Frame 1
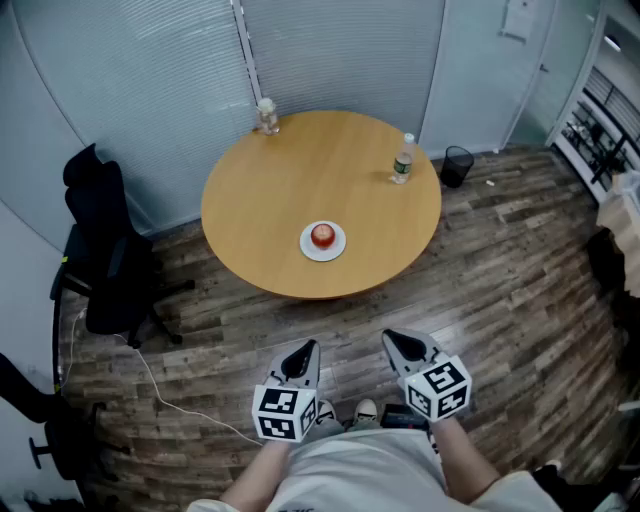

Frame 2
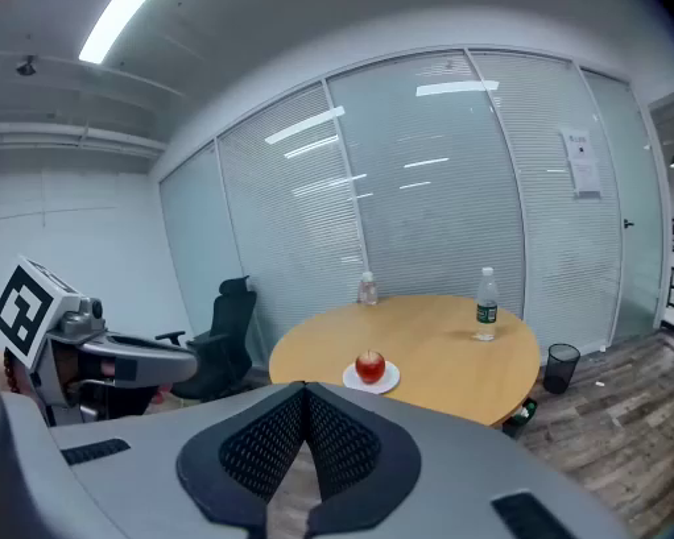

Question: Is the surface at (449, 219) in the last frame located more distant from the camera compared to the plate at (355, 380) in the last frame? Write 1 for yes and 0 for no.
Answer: 1

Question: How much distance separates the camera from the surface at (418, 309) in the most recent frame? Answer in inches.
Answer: 36.1 in.

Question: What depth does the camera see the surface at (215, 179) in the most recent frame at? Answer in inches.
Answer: 60.4 in.

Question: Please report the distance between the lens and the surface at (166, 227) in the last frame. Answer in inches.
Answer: 71.2 in.

